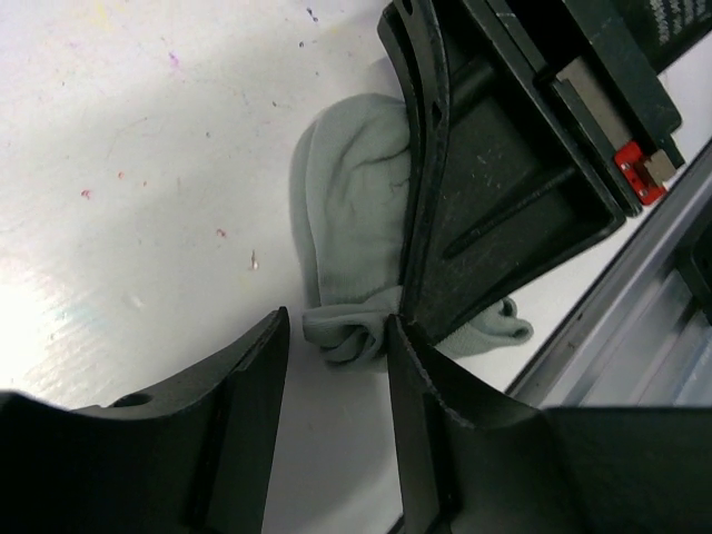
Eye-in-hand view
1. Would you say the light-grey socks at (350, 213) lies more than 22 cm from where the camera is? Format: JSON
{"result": false}
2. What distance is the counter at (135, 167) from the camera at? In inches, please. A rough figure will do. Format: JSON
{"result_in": 6}
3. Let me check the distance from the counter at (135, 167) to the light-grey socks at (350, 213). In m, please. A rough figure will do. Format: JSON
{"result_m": 0.08}
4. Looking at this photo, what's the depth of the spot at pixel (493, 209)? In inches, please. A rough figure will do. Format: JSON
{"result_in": 6}
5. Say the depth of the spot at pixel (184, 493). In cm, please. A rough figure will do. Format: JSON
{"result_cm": 6}
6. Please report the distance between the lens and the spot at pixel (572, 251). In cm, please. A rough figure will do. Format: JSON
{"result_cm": 14}
